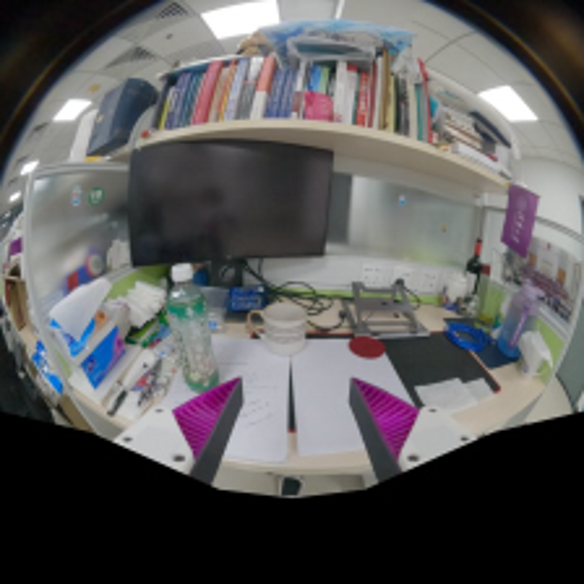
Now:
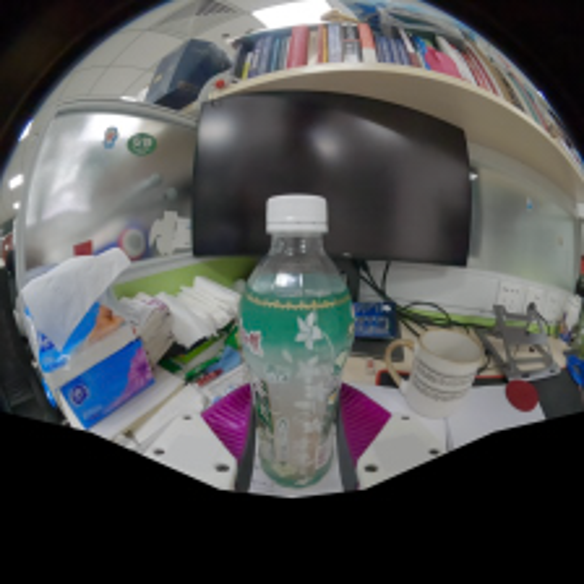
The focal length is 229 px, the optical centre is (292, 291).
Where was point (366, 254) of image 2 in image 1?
[244, 254]
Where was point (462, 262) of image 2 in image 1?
[320, 252]
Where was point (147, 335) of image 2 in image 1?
[119, 323]
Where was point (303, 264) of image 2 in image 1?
[186, 291]
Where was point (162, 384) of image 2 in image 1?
[130, 351]
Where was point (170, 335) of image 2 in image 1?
[129, 321]
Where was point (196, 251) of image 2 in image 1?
[134, 264]
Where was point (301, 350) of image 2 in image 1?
[188, 316]
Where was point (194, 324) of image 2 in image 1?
[141, 313]
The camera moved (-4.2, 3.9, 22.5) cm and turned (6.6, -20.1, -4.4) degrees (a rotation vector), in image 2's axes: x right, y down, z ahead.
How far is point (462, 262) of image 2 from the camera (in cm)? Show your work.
In image 1: (320, 252)
Lens distortion: too large to triangulate
Depth by eye ≈ 37.4 cm
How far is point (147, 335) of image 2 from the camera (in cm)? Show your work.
In image 1: (119, 323)
Lens distortion: too large to triangulate
Depth by eye ≈ 22.9 cm
